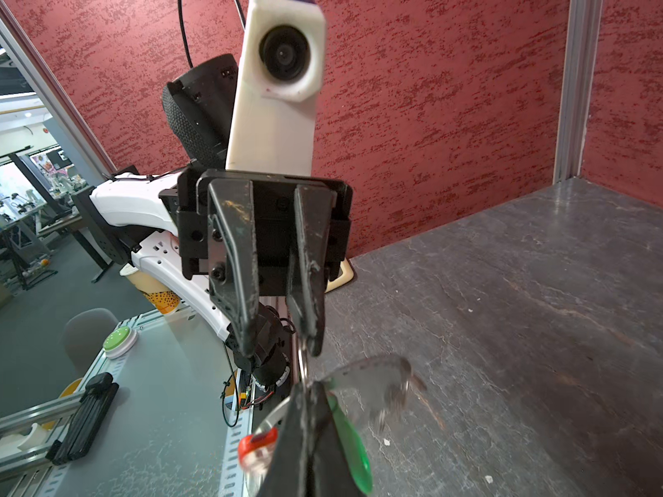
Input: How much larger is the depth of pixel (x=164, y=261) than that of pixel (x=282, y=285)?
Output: approximately 24.1 cm
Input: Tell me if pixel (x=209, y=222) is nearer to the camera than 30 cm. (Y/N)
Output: Y
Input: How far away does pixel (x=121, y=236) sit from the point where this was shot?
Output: approximately 39.1 cm
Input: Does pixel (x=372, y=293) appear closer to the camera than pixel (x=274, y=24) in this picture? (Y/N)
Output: N
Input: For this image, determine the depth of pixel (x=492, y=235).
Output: approximately 64.9 cm
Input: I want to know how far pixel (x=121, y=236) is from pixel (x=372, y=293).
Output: approximately 47.3 cm
